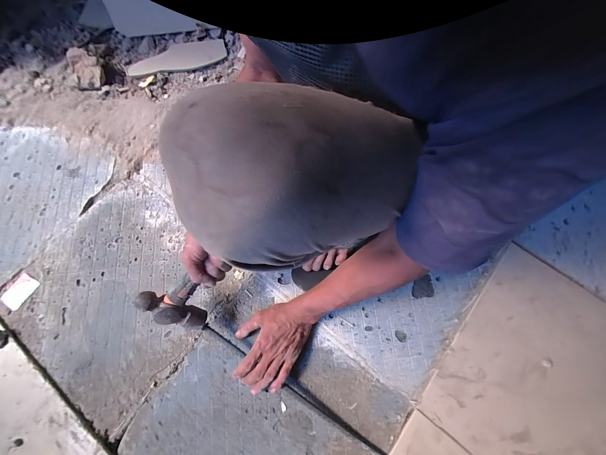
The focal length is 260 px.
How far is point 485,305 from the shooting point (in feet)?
1.698

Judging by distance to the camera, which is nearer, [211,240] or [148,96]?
[211,240]

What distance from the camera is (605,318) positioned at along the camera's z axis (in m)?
0.504

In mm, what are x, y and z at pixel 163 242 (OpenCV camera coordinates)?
(-308, 33, 569)

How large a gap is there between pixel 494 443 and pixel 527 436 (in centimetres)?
6.1

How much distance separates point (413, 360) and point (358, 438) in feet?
0.553

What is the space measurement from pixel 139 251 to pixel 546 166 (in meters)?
0.653

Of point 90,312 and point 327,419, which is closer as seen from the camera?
point 327,419

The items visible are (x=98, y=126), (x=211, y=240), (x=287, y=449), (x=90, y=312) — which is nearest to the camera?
(x=211, y=240)

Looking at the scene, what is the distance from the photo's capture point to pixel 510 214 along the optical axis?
0.535 ft

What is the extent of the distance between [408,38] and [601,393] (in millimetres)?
699

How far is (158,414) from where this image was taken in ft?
1.548

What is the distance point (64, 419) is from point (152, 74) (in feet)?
2.667

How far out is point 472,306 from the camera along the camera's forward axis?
52.1 centimetres

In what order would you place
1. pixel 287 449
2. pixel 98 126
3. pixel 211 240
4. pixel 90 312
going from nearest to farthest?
pixel 211 240 → pixel 287 449 → pixel 90 312 → pixel 98 126

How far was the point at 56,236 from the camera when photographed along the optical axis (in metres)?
0.570

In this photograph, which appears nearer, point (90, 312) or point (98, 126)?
point (90, 312)

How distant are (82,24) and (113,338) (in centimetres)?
85.6

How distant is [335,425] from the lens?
458mm

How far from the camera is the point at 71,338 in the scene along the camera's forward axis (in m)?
0.510

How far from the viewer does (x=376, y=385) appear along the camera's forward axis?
481 millimetres

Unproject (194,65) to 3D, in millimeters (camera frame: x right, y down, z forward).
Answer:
(-315, -467, 743)

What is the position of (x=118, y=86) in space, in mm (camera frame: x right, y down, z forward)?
(-500, -381, 695)
